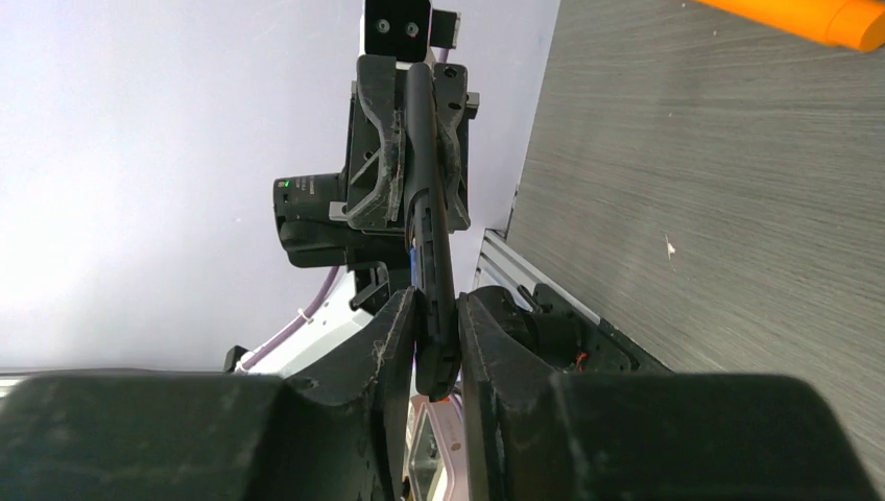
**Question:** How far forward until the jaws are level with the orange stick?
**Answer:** About 18.8 cm, forward only.

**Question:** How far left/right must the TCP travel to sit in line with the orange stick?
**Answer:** I'd say 24.3 cm to the right.

